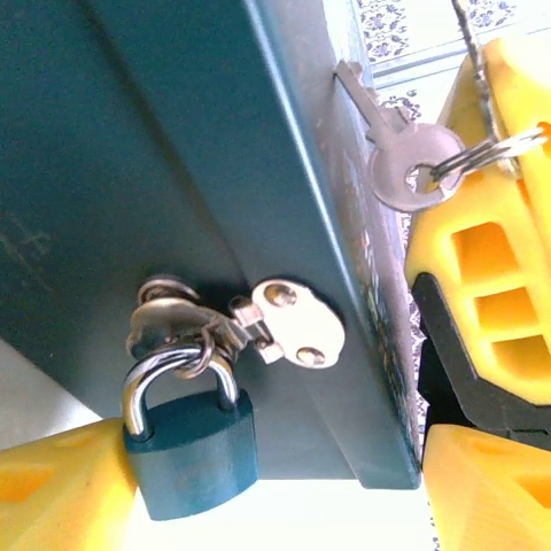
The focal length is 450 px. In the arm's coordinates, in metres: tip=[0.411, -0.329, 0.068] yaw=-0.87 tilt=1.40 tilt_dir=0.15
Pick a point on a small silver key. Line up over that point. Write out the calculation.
Small silver key: at (401, 161)
Spot straight below the gripper: (282, 444)
Gap right in the picture ~ -0.041 m, ignoring height (the point only appears right of the landing spot because of the viewpoint)
Gap up in the picture ~ 0.031 m
Picture right, in the arm's axes = (cos(yaw), sin(yaw)) = (cos(-0.87), sin(-0.87)) = (0.645, -0.764)
Picture up, in the arm's axes = (-sin(yaw), cos(yaw)) = (0.764, 0.645)
Move = gap right * picture right + gap up * picture up = -0.041 * (0.645, -0.764) + 0.031 * (0.764, 0.645) = (-0.003, 0.051) m
Target = tip + move = (0.411, -0.329) + (-0.003, 0.051) = (0.408, -0.278) m
Length of the move = sqrt((-0.003)**2 + 0.051**2) = 0.051 m
Lined up already (within 0.02 m)? 0.051 >= 0.02, so no
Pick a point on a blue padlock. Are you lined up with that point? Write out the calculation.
Blue padlock: at (191, 448)
Spot straight below the gripper: (282, 444)
Gap right in the picture ~ -0.019 m
Gap up in the picture ~ -0.004 m
Picture right, in the arm's axes = (cos(yaw), sin(yaw)) = (cos(-0.87), sin(-0.87)) = (0.645, -0.764)
Picture up, in the arm's axes = (-sin(yaw), cos(yaw)) = (0.764, 0.645)
Move = gap right * picture right + gap up * picture up = -0.019 * (0.645, -0.764) + (-0.004) * (0.764, 0.645) = (-0.015, 0.012) m
Target = tip + move = (0.411, -0.329) + (-0.015, 0.012) = (0.396, -0.317) m
Length of the move = sqrt((-0.015)**2 + 0.012**2) = 0.019 m
Lined up (within 0.02 m)? 0.019 < 0.02, so yes
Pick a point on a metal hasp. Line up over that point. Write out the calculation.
Metal hasp: at (292, 327)
Spot straight below the gripper: (282, 444)
Gap right in the picture ~ -0.029 m, ignoring height (the point only appears right of the landing spot because of the viewpoint)
Gap up in the picture ~ 0.012 m
Picture right, in the arm's axes = (cos(yaw), sin(yaw)) = (cos(-0.87), sin(-0.87)) = (0.645, -0.764)
Picture up, in the arm's axes = (-sin(yaw), cos(yaw)) = (0.764, 0.645)
Move = gap right * picture right + gap up * picture up = -0.029 * (0.645, -0.764) + 0.012 * (0.764, 0.645) = (-0.010, 0.030) m
Target = tip + move = (0.411, -0.329) + (-0.010, 0.030) = (0.401, -0.299) m
Length of the move = sqrt((-0.010)**2 + 0.030**2) = 0.032 m
Lined up already (within 0.02 m)? 0.032 >= 0.02, so no
